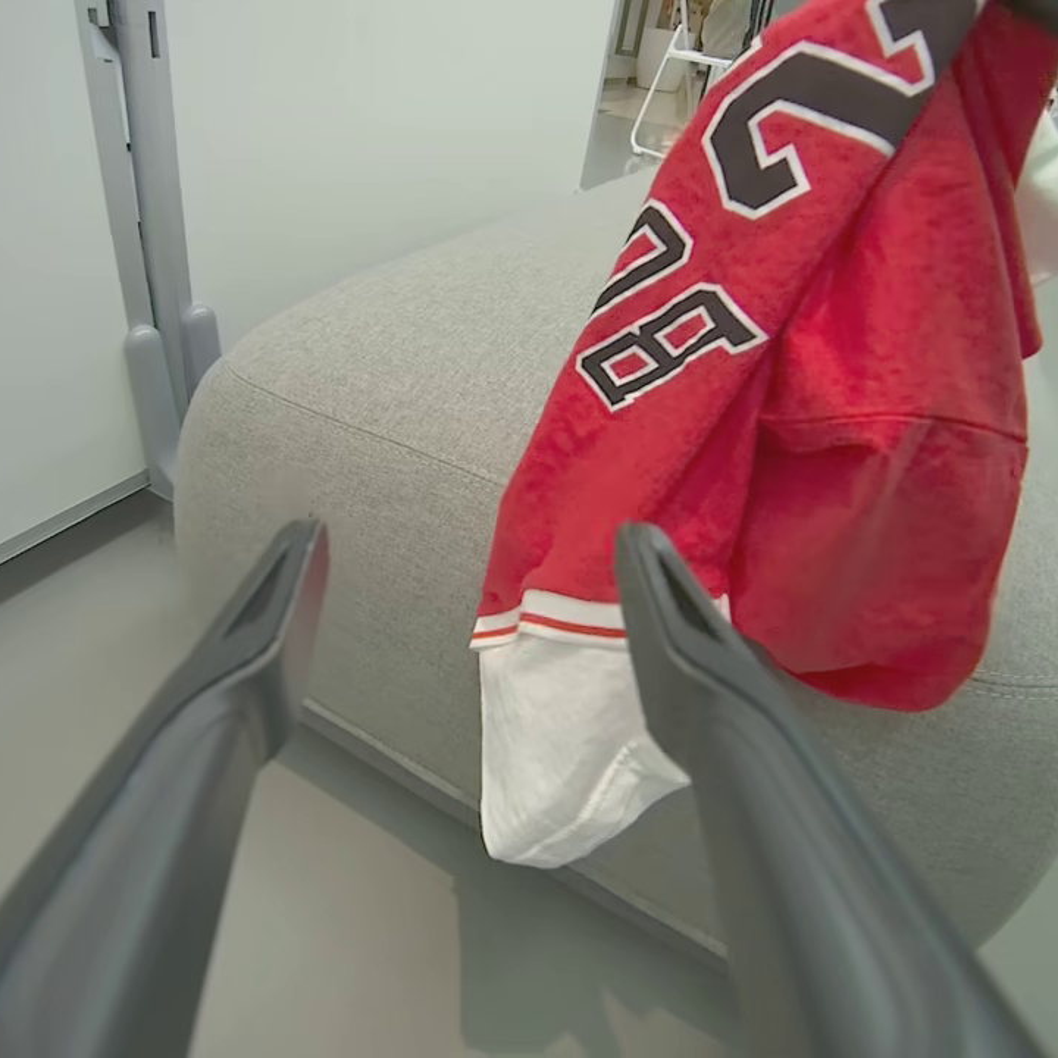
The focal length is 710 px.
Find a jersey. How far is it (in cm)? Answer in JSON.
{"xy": [803, 369], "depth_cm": 20.7}
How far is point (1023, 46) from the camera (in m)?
0.178
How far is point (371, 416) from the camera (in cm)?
40.9
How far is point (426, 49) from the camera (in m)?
0.878
